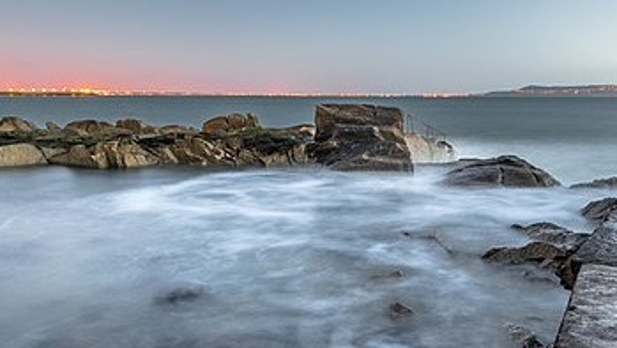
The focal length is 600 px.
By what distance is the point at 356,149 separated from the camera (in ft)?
71.7

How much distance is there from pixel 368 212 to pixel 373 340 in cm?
769

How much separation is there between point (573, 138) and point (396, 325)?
4448 cm

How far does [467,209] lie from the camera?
43.3 ft

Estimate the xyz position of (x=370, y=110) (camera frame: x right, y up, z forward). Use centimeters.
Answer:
(257, 258, 2437)

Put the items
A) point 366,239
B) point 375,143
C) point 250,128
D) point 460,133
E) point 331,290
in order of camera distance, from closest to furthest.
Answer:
1. point 331,290
2. point 366,239
3. point 375,143
4. point 250,128
5. point 460,133

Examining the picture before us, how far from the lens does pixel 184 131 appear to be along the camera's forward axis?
1011 inches

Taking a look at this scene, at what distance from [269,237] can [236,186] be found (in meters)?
6.75

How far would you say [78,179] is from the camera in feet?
61.4

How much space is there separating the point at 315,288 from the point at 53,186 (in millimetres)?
11961

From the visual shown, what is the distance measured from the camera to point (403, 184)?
1746 cm

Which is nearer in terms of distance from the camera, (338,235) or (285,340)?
(285,340)

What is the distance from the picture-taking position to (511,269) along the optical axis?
7935mm

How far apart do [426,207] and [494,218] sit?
1.86 meters

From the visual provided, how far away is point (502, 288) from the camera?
23.8ft

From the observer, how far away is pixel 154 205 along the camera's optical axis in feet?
48.4

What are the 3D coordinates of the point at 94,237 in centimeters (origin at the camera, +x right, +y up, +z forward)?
(-393, -120, 1148)

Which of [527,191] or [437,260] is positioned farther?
[527,191]

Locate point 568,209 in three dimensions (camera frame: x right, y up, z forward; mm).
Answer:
(5865, -794, 12927)

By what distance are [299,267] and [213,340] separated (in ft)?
10.1

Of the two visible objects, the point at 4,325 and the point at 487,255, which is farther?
the point at 487,255

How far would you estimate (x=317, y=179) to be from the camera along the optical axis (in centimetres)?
1890

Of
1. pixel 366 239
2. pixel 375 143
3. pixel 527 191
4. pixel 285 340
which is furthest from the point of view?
pixel 375 143
